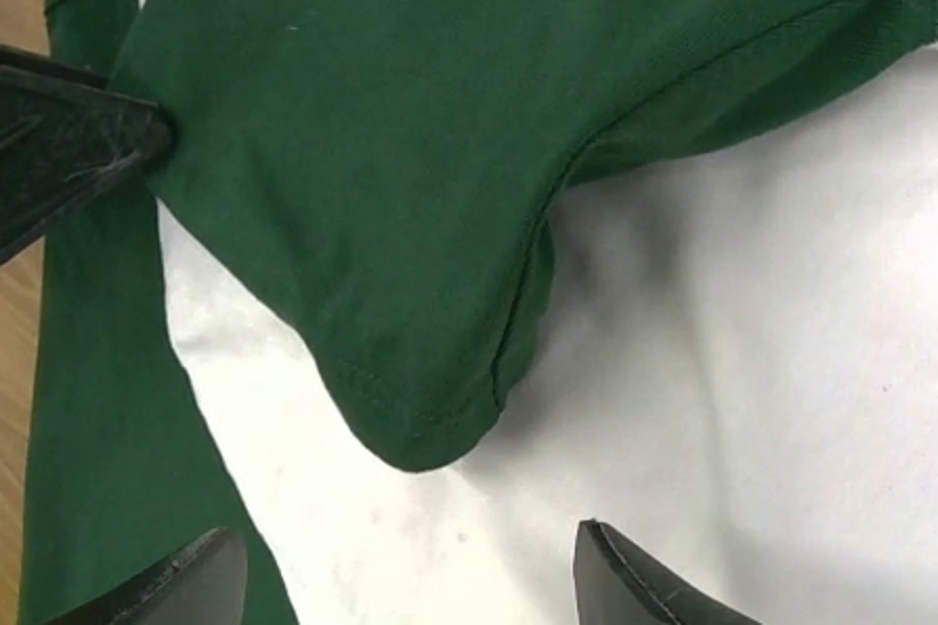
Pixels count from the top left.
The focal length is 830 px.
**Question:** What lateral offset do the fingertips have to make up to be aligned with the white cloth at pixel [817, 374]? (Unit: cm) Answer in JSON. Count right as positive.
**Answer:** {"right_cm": 8.4}

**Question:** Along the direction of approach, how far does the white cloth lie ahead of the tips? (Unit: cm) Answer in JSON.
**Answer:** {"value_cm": 3.8}

